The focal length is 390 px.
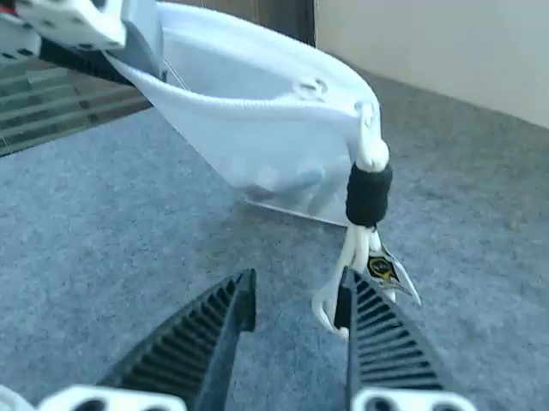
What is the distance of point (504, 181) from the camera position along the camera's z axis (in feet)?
1.204

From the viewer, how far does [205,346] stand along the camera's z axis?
9.2 cm

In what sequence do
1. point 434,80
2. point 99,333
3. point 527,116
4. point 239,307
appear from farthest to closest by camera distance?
point 434,80, point 527,116, point 99,333, point 239,307

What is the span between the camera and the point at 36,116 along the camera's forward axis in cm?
60.3

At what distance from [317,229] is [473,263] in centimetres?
12.3

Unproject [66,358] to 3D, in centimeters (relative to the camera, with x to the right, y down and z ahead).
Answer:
(-14.6, 10.2, 25.9)

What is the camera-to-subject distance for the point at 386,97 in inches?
21.55

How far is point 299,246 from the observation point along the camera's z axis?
324 mm

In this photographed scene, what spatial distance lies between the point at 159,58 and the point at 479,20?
0.432 m

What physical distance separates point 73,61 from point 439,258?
0.268 metres

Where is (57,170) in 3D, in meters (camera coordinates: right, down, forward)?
(-0.277, -0.043, 0.473)

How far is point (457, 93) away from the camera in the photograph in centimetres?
51.9

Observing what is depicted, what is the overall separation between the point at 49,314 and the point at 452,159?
39.2cm

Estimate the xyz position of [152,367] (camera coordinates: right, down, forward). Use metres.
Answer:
(-0.028, 0.035, 0.083)

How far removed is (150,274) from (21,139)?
0.455m

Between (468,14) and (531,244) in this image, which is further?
(468,14)

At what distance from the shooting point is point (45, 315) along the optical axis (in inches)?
11.47

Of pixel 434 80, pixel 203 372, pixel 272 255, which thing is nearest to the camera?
pixel 203 372

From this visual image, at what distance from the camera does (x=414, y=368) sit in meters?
0.084

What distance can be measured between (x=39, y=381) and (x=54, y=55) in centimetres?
20.9

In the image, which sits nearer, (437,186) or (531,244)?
(531,244)

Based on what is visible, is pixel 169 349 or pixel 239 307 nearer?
pixel 169 349

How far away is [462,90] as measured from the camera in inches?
20.13
